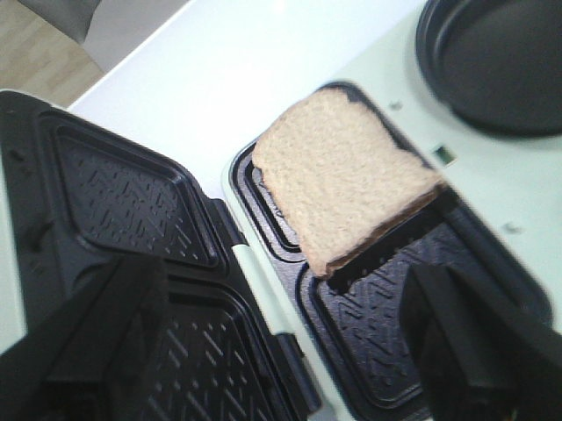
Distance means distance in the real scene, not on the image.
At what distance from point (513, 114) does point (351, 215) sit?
129 mm

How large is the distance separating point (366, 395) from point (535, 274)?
124mm

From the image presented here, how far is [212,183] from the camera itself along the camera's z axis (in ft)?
1.519

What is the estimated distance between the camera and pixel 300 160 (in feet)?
1.100

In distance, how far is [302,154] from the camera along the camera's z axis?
0.337m

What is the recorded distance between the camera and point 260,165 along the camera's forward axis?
0.352 meters

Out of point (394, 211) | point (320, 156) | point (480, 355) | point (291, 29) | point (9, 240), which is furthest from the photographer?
point (291, 29)

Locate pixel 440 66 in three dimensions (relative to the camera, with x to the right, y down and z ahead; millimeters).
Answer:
(118, -93, 323)

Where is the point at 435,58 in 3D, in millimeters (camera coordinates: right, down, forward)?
(114, -98, 321)

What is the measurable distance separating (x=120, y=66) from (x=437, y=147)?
49.1 centimetres

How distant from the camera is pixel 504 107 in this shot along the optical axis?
0.300m

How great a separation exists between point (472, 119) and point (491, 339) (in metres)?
0.242

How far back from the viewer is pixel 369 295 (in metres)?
0.294

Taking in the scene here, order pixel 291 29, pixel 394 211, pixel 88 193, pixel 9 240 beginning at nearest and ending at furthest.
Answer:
pixel 9 240, pixel 88 193, pixel 394 211, pixel 291 29

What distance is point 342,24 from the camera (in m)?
0.469

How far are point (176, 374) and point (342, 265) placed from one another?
0.445 feet

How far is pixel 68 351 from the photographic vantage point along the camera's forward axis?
0.239ft

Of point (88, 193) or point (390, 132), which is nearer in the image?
point (88, 193)

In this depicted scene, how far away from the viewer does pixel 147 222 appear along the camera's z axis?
0.277m

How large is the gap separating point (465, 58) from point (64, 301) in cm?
31.0

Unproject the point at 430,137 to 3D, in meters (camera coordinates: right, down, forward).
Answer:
(0.108, -0.039, 0.314)

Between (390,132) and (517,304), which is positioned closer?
(517,304)

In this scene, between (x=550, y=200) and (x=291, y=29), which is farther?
(x=291, y=29)
